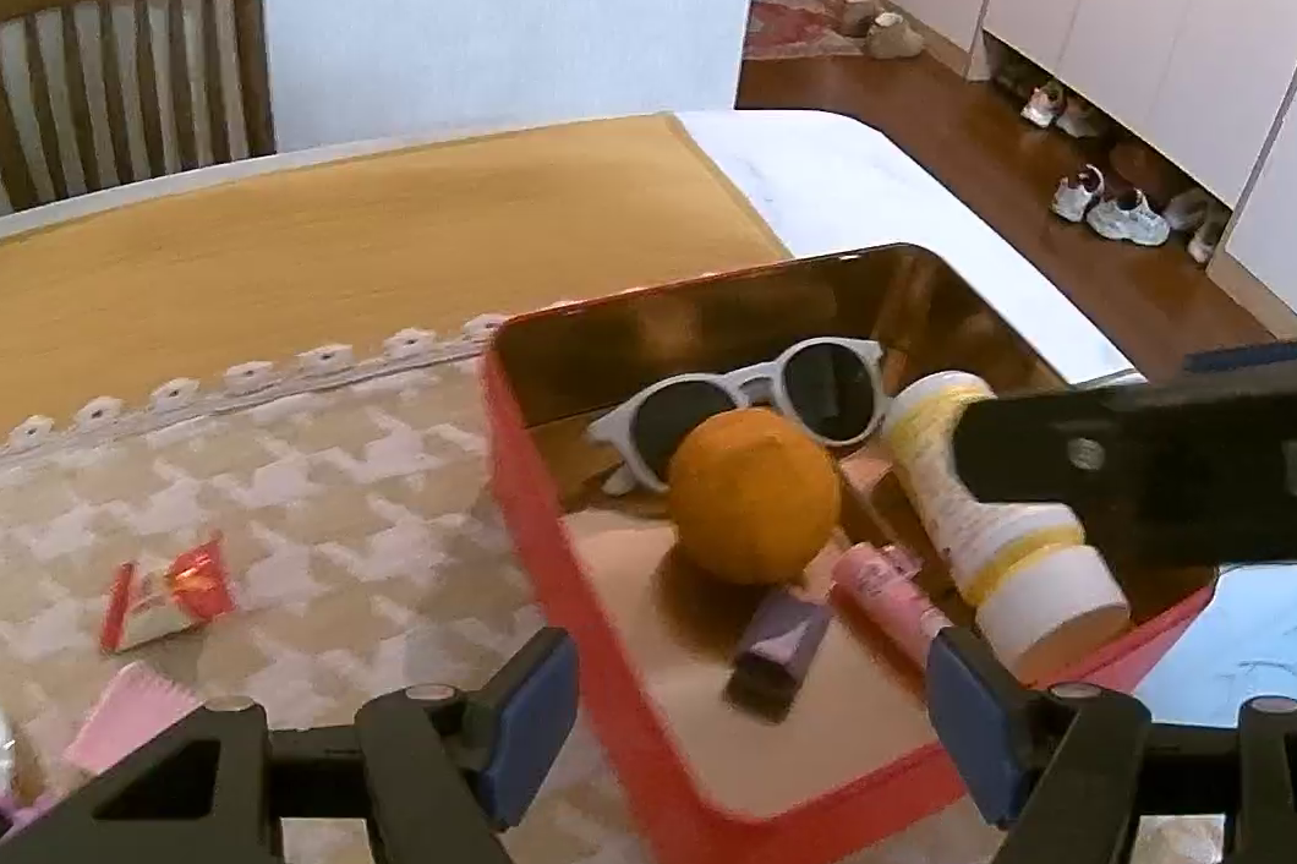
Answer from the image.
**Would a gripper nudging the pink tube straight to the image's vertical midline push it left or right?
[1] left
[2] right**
1

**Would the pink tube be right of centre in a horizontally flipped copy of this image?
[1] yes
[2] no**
2

